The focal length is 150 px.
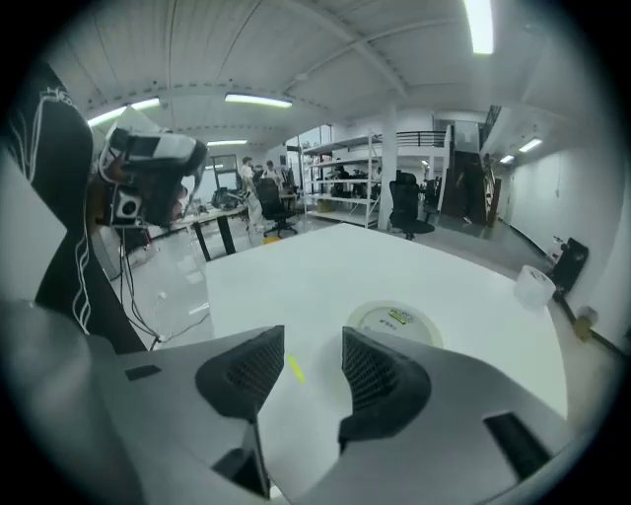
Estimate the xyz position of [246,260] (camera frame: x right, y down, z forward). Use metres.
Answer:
(-0.191, 0.021, 0.397)

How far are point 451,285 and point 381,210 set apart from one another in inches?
113.05

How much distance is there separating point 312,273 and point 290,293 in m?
0.076

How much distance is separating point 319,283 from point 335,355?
0.502 ft

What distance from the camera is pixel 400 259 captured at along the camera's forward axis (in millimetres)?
363

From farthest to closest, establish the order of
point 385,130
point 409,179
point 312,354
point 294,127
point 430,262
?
point 294,127
point 385,130
point 409,179
point 430,262
point 312,354

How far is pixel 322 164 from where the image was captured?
9.592 ft

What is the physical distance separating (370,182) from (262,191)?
1.940 metres

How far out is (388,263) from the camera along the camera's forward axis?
0.354 metres

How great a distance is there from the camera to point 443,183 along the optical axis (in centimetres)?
287.3

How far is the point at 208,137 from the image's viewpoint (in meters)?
2.870

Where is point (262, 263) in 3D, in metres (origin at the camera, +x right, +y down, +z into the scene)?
(-0.138, 0.028, 0.381)

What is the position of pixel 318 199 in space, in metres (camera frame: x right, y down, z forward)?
(0.104, -1.358, 3.639)

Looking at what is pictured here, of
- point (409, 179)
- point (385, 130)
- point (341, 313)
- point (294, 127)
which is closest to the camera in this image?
point (341, 313)

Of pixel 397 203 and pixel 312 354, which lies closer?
pixel 312 354

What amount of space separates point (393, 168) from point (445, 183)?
1.894 metres

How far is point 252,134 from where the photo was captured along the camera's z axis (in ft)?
11.098

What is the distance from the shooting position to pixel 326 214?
3.534 metres

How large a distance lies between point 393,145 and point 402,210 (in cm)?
143.3

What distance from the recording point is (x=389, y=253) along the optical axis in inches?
15.49

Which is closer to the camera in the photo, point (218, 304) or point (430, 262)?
point (218, 304)

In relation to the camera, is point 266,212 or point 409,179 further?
point 266,212

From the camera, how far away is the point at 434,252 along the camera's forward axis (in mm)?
378
